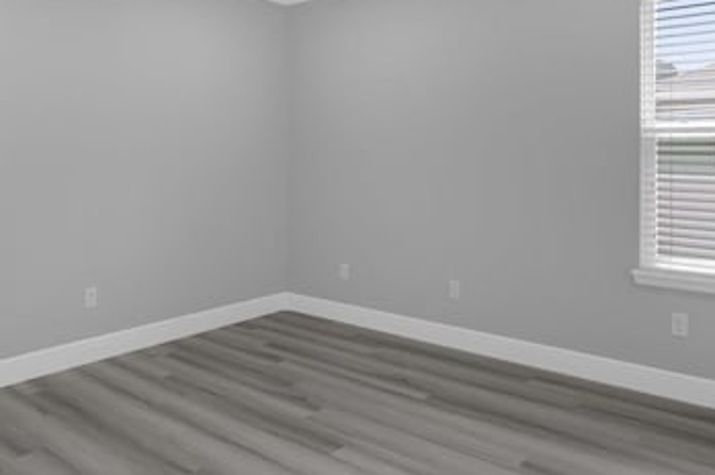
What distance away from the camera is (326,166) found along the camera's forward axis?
4922 mm

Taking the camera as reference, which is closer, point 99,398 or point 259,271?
point 99,398

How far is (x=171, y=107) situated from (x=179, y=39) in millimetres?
514

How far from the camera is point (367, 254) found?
4.76 m

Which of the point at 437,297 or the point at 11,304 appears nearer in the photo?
the point at 11,304

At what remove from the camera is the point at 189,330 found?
447 cm

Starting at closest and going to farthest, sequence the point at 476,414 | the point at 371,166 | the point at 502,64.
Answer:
the point at 476,414
the point at 502,64
the point at 371,166

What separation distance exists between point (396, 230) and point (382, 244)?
0.18 metres

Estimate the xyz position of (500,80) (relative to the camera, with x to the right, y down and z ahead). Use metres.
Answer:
(0.94, -1.06, 3.93)

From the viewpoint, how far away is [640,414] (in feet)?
10.9

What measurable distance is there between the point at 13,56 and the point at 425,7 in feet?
9.11

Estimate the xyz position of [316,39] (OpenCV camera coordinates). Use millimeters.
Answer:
(-358, -1691, 4857)

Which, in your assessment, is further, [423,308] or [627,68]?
[423,308]

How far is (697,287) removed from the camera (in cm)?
339

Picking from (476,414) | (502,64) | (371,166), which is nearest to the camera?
(476,414)

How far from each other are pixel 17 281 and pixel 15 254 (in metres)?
0.16

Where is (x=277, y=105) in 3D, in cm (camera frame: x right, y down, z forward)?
(-71, -116, 501)

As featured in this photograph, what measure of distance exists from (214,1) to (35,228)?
7.13 ft

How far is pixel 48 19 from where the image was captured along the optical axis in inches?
132

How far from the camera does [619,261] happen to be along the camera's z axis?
143 inches

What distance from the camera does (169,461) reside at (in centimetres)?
269

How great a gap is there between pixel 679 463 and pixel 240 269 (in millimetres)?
3178

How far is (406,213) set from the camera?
4.52 metres
